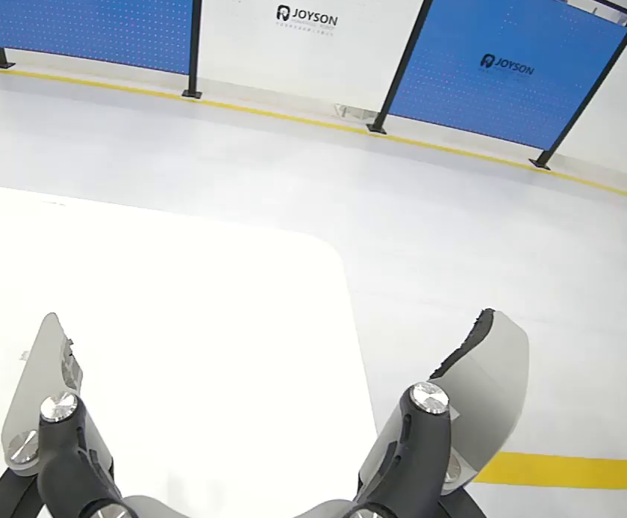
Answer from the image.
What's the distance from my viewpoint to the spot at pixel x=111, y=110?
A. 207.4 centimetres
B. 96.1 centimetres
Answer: A. 207.4 centimetres
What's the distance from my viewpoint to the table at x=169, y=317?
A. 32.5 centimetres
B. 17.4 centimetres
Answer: A. 32.5 centimetres
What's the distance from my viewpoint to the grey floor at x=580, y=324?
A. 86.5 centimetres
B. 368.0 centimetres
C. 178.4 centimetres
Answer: C. 178.4 centimetres
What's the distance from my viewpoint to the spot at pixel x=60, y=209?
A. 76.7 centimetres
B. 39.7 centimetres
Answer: B. 39.7 centimetres
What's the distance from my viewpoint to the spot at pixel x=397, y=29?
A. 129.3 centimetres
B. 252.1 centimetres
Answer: B. 252.1 centimetres
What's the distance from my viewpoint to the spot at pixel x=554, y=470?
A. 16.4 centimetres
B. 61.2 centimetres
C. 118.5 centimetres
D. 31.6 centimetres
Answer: C. 118.5 centimetres
